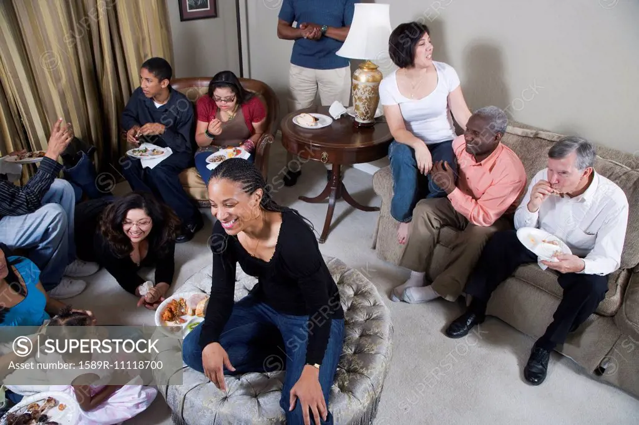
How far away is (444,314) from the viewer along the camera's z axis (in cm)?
241

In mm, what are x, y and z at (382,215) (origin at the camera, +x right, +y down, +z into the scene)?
(358, 16, 2658)

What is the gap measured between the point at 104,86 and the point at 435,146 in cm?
222

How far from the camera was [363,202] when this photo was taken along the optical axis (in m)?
3.38

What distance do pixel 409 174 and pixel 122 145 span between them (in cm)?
219

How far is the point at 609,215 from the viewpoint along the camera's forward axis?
190 cm

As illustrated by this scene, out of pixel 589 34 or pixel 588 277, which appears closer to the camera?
pixel 588 277

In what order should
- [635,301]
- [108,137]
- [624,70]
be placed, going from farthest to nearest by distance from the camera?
[108,137] → [624,70] → [635,301]

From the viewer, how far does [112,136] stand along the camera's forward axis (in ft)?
10.8

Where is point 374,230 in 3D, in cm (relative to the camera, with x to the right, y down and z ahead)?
(34, 12, 297)

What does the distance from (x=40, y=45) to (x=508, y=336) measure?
3074mm

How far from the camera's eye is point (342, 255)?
2818 mm

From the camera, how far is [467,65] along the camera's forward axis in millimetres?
2887

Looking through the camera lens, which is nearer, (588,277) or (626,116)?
(588,277)

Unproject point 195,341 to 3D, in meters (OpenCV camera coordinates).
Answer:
(-0.43, 0.45, 1.65)

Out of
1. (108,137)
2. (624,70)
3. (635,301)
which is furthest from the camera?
(108,137)

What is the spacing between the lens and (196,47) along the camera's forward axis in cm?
388

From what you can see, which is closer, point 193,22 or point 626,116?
point 626,116

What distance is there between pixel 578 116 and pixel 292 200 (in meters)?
1.84

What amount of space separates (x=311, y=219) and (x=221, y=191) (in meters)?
1.74

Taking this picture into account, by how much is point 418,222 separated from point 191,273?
128 centimetres

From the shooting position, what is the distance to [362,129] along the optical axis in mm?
2807

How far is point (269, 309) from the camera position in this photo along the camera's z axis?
1.76m
